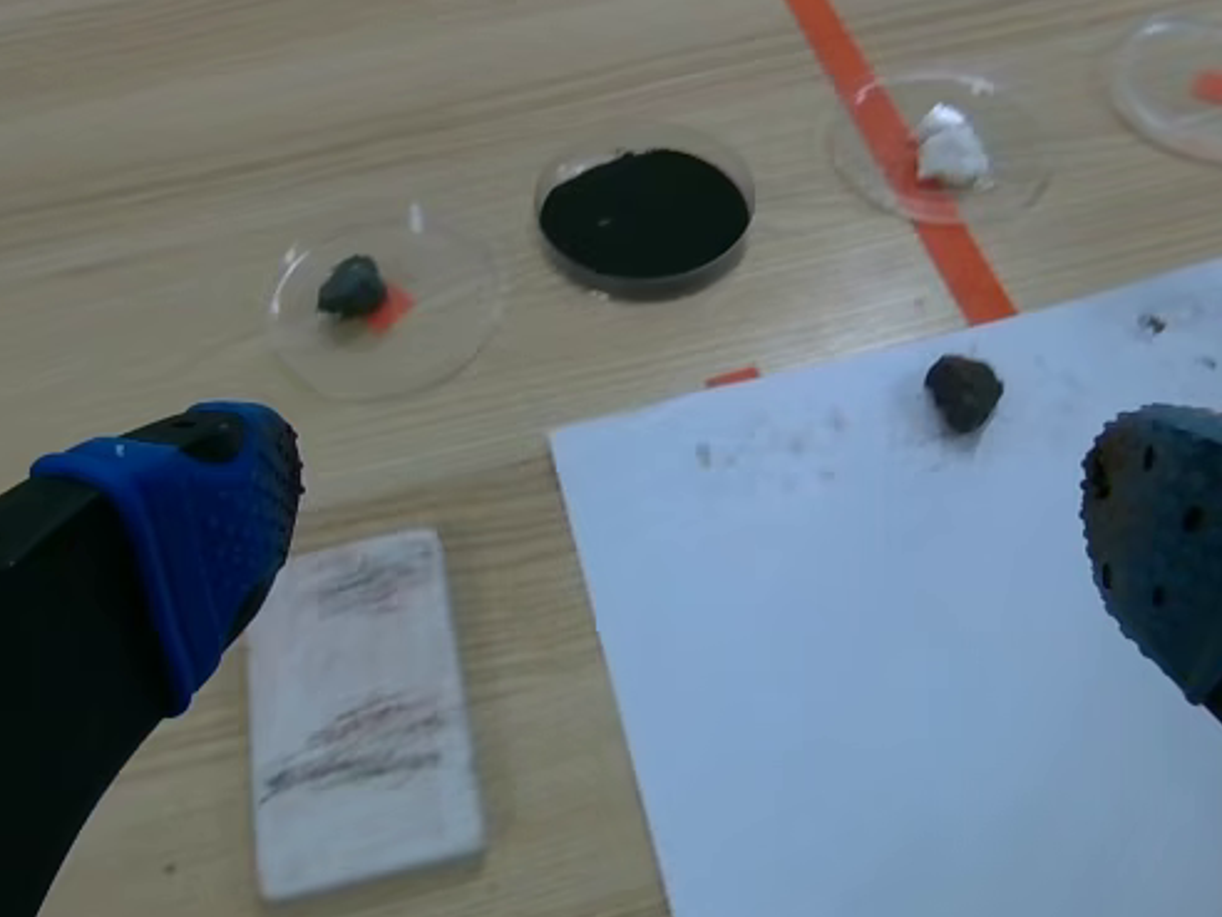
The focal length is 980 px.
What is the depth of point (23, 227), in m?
0.411
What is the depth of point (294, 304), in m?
0.382
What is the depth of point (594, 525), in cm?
32.5
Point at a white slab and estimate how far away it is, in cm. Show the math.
Location: (361, 707)
Edges: (323, 551), (376, 877)
Apparent size = √((376 − 323)² + (877 − 551)²) = 330 px
Real size ≈ 9.9 cm
Distance from the camera = focal length × real size ÷ apparent size = 980 × 9.9 ÷ 330 = 29.4 cm
